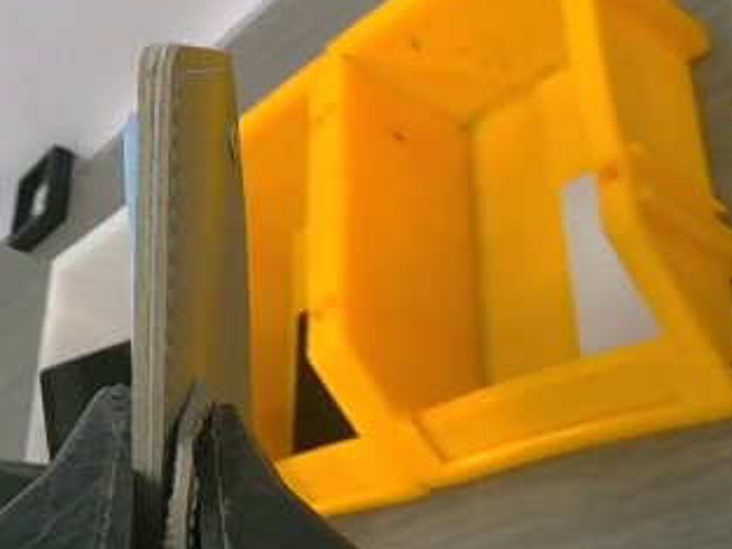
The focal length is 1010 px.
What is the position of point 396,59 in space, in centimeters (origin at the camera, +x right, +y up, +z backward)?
(1.0, 8.7, -42.4)

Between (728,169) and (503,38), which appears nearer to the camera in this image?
(728,169)

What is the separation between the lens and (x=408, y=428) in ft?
1.18

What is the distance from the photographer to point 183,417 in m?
0.12

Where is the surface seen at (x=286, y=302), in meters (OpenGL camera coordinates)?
(-0.042, -0.014, -0.513)

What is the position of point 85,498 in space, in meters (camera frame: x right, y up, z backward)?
(-0.028, -0.023, -0.098)

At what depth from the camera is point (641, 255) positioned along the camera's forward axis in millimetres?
292

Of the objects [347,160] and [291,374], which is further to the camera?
[291,374]

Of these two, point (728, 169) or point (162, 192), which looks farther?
point (728, 169)

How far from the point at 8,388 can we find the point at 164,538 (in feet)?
2.37

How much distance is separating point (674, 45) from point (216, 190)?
28.4 centimetres

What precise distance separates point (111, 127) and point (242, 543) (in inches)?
29.45

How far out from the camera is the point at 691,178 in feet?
1.15

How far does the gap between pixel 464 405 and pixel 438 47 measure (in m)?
0.15

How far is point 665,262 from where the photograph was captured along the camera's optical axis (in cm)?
29.6

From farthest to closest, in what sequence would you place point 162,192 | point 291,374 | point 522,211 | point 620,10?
point 291,374, point 522,211, point 620,10, point 162,192

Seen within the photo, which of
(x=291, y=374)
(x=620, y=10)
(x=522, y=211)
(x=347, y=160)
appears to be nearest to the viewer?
(x=620, y=10)

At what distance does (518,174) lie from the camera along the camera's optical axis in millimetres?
433

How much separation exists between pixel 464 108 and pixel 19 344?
47.9 cm

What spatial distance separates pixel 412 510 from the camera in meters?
0.41

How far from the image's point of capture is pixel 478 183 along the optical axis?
17.59 inches

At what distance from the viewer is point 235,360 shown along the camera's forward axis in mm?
138

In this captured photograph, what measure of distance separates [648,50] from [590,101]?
61mm
